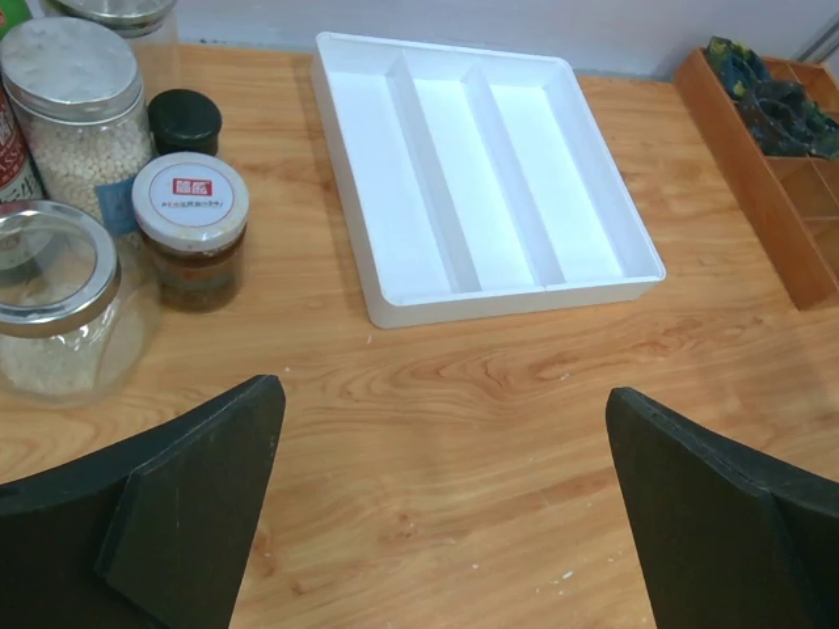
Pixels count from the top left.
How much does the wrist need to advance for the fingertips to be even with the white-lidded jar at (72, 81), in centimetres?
16.7 centimetres
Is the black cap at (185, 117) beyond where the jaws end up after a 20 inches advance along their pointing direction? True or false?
false
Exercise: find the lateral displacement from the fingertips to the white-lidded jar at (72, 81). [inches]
6.9 inches to the left
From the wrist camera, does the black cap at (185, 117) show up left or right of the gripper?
left
